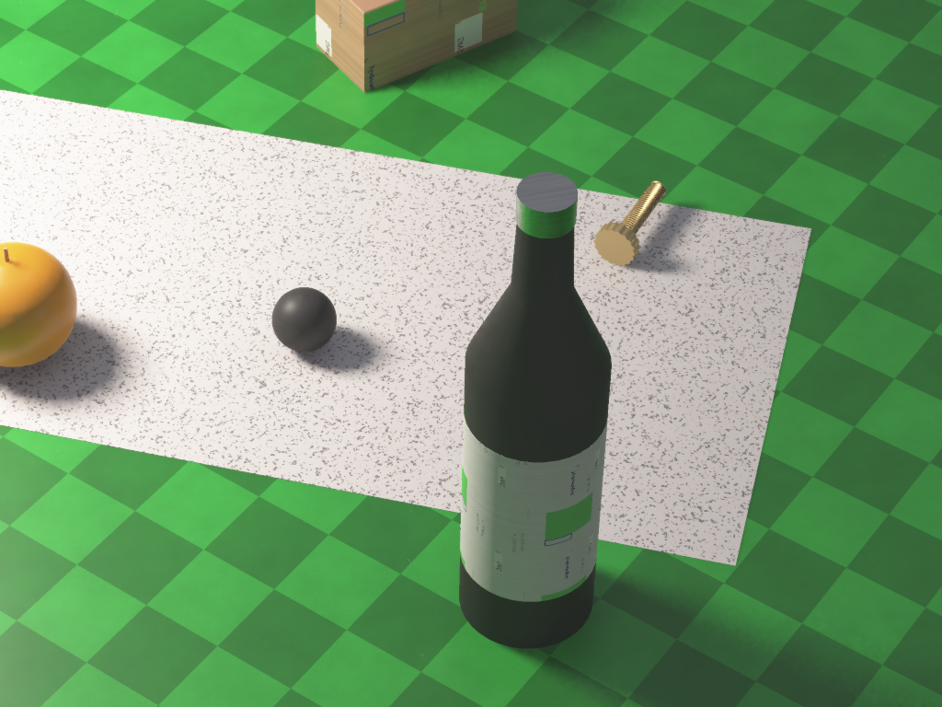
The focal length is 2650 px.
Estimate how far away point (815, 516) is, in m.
1.548
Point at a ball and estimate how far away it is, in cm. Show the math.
Location: (304, 319)
Opposite edges: (271, 319), (336, 319)
Span in the image = 336 - 271 = 65 px
Actual span ≈ 3.9 cm
Distance from the camera = focal length · actual span / span in the image = 2650 · 3.9 / 65 = 159.0 cm
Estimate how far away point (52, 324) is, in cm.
158.9
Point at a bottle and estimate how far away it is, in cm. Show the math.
Location: (534, 437)
Opposite edges: (464, 408), (607, 412)
Span in the image = √((607 - 464)² + (412 - 408)²) = 143 px
Actual span ≈ 7.4 cm
Distance from the camera = focal length · actual span / span in the image = 2650 · 7.4 / 143 = 137.1 cm
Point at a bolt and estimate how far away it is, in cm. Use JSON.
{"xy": [623, 235], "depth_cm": 168.1}
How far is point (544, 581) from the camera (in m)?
1.434
